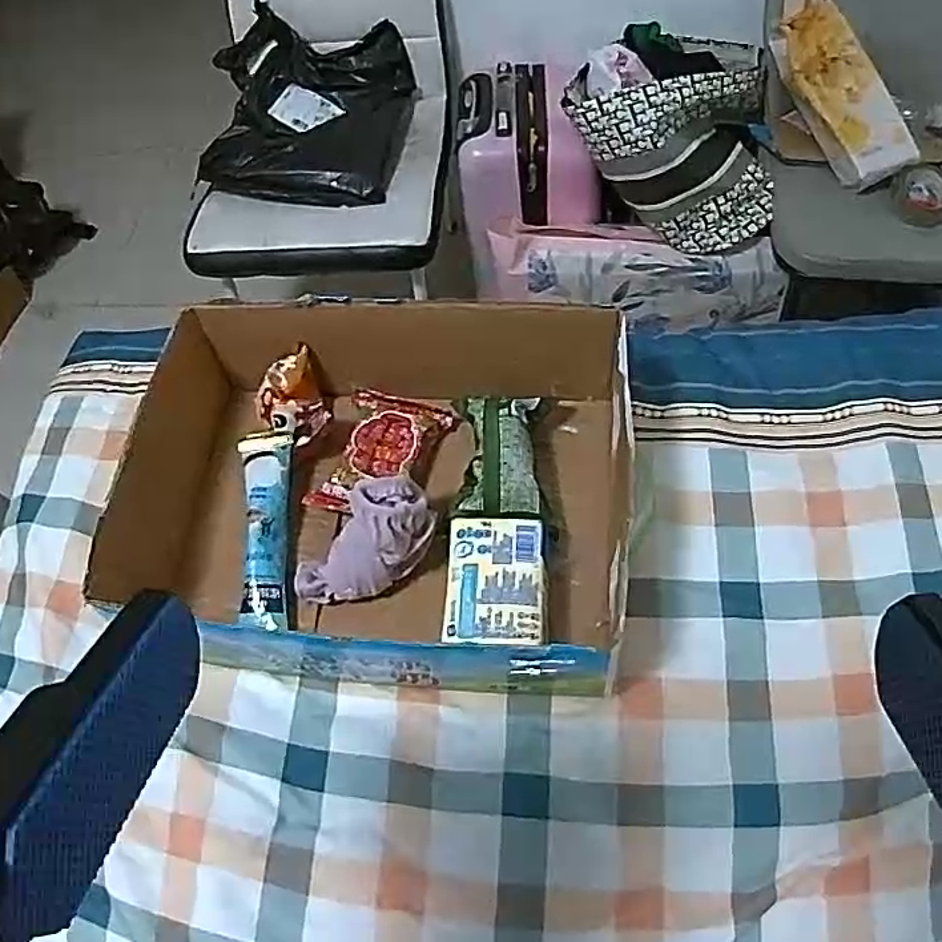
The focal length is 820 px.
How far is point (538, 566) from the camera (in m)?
0.508
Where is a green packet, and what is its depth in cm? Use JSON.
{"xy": [499, 458], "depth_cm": 55.7}
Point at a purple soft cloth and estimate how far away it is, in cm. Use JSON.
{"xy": [375, 539], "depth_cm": 51.4}
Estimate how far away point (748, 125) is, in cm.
133.5
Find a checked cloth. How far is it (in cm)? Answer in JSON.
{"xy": [873, 550], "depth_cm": 54.8}
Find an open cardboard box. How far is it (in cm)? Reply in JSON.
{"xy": [141, 499], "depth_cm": 51.8}
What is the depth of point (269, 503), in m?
0.557
